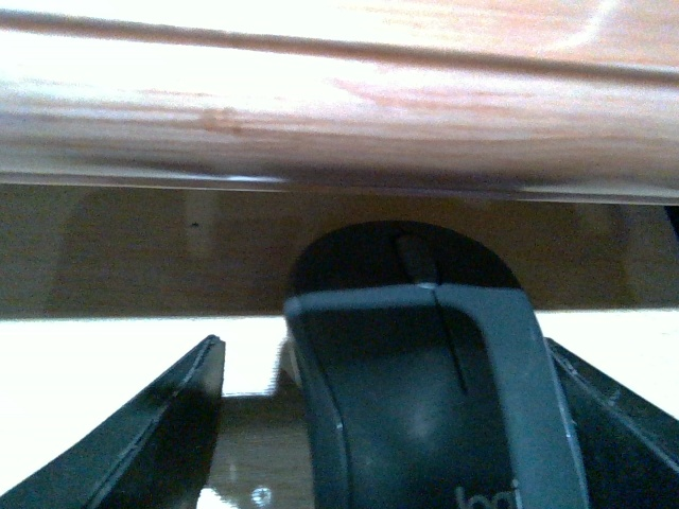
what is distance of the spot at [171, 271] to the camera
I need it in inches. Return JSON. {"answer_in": 4.4}
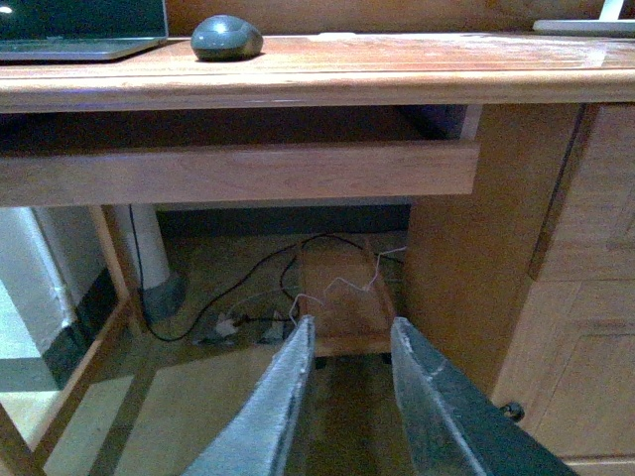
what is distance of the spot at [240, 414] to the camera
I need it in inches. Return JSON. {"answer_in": 2.7}
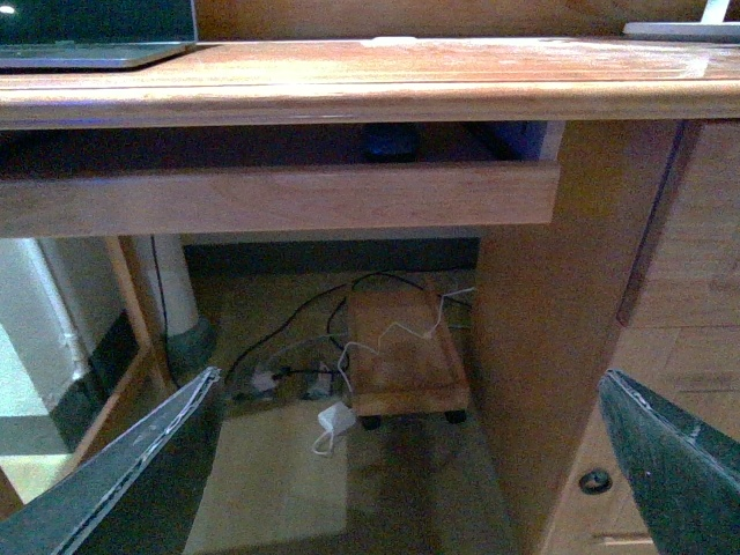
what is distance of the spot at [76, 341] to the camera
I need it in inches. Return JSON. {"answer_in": 34.8}
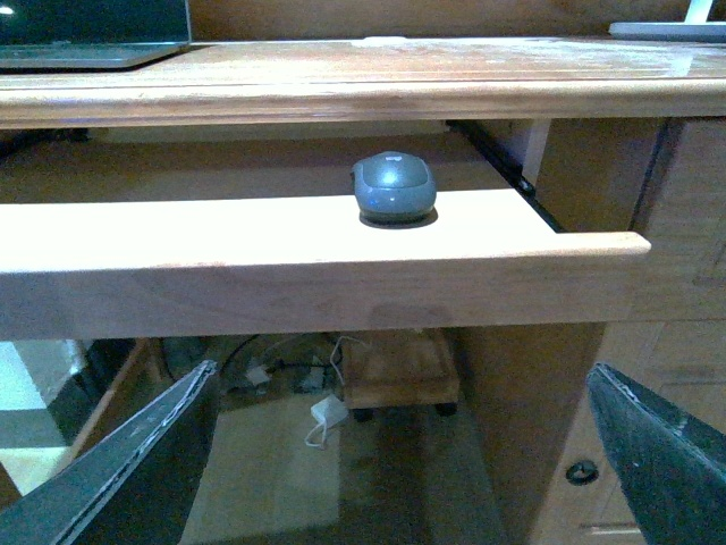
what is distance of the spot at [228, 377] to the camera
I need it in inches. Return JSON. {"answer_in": 40.5}
